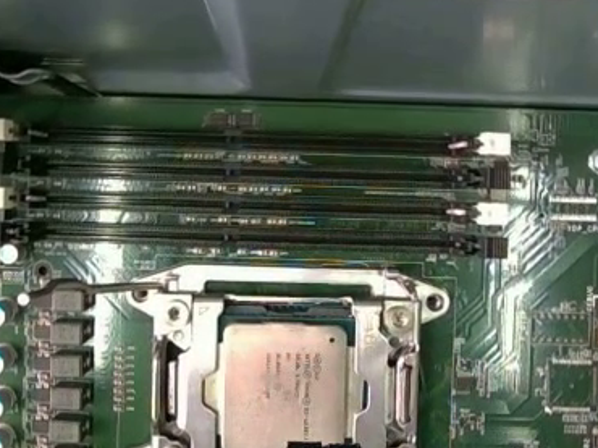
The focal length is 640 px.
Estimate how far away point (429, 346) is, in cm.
20.5
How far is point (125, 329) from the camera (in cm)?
20.5
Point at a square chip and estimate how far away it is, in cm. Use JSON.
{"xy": [282, 371], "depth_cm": 19.7}
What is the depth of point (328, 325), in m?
0.197
